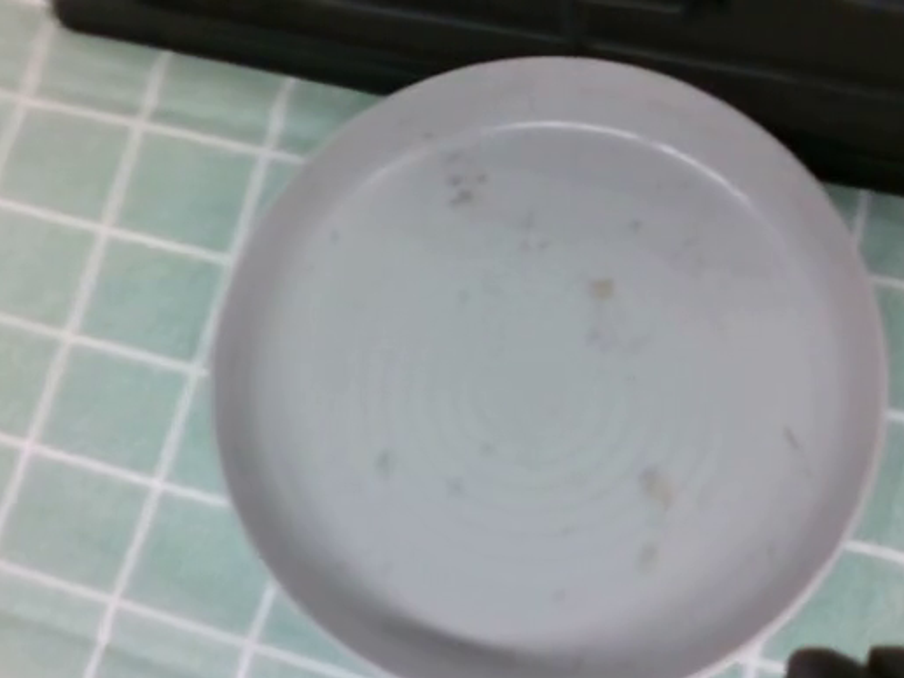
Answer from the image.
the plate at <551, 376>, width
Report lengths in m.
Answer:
around 0.196m
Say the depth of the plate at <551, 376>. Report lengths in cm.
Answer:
around 33.2cm
